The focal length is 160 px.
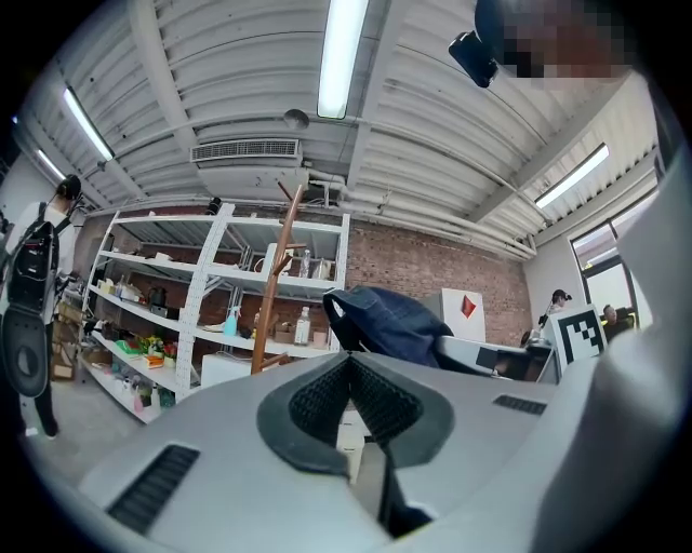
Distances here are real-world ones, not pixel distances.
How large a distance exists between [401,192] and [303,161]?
4.226 ft

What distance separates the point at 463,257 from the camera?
2186mm

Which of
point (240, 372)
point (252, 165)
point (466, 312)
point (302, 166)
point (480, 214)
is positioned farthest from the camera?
point (480, 214)

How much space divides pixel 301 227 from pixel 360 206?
36.53 inches

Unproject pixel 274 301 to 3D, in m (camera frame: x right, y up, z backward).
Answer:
(-0.737, -0.282, -1.546)

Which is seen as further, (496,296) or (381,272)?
(496,296)

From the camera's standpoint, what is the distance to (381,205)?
1803 mm

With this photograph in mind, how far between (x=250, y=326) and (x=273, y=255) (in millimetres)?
863

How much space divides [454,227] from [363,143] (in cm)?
159.4

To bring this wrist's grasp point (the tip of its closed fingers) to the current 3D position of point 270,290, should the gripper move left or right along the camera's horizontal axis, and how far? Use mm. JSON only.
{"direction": "left", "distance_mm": 245}

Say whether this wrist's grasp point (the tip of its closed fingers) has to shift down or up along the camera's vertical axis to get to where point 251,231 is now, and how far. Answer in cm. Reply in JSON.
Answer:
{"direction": "up", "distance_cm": 40.8}

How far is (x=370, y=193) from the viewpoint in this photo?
79.85 inches

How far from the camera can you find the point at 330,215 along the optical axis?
200.7cm

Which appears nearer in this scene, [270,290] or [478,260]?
[270,290]

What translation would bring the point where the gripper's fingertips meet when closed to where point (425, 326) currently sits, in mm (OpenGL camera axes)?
(83, -8, -64)

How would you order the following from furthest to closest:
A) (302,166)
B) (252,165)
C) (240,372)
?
(302,166) > (252,165) > (240,372)

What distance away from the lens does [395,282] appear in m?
1.840

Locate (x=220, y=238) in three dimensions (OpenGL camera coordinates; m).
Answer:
(-0.946, 0.267, -1.018)

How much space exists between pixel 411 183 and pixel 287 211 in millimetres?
1608

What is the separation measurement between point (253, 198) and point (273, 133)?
799mm

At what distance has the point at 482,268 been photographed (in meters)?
2.213

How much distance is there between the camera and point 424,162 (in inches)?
59.50

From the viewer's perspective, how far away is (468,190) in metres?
1.725

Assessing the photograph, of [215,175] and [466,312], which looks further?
[215,175]

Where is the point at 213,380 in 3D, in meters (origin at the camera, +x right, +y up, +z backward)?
(-0.846, -0.678, -0.747)

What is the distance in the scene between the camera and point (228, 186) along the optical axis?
1557mm

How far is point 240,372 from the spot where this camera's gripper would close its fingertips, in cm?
111.5
